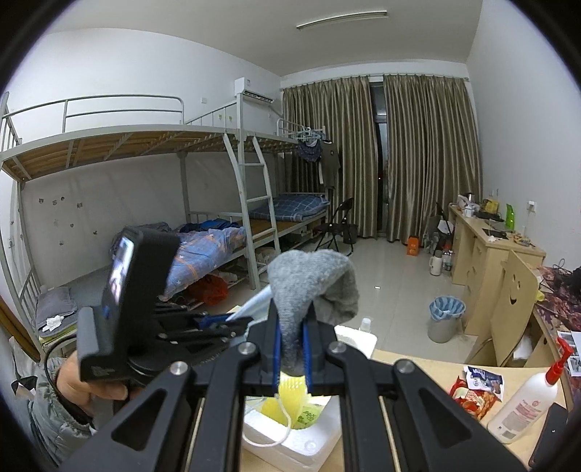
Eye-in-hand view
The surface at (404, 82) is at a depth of two hundred twenty-one centimetres.
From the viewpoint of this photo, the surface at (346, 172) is three hundred fifteen centimetres away.
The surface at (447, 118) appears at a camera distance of two hundred nine centimetres.
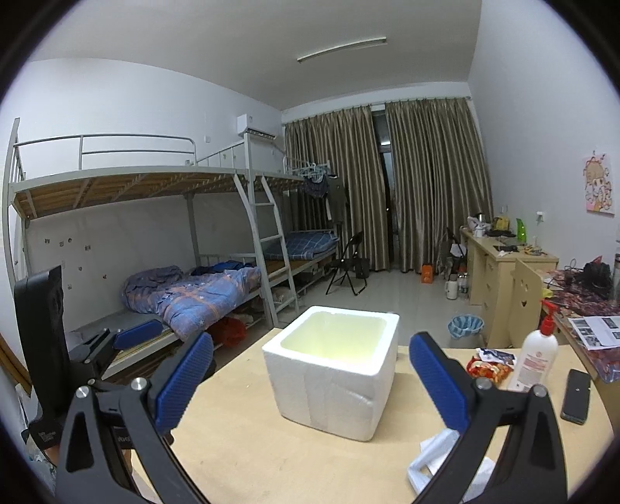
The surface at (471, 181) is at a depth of two hundred fifty-three centimetres.
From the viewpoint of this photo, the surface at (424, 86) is two hundred forty-seven centimetres away.
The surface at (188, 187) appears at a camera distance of one hundred ninety-one centimetres.
